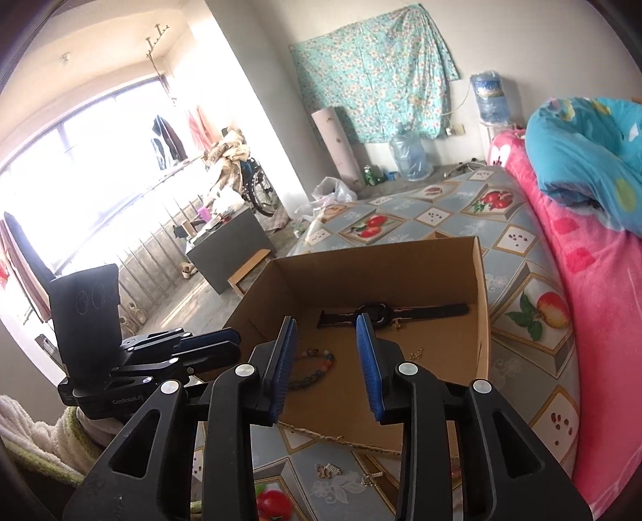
Query: Going by depth from the camera, is point [149, 367] the nearer one relative to point [377, 116]? (Y/N)
Result: Y
Query: Going by depth from the camera, is point [287, 166] the nearer one relative to point [469, 342]? (Y/N)
Result: N
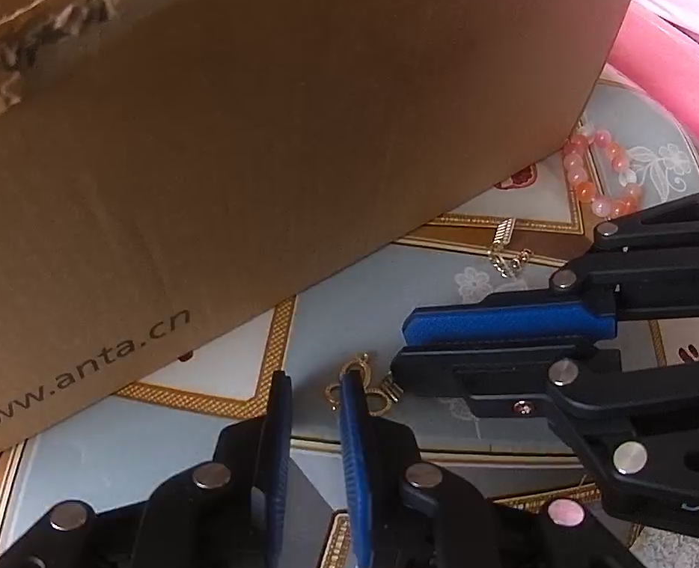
Query: Going by depth from the camera, is point [654, 340] the nearer one relative to point [153, 90]? (Y/N)
Result: N
Query: Going by depth from the camera, is point [468, 104] the nearer one relative to point [697, 263]? (Y/N)
Result: N
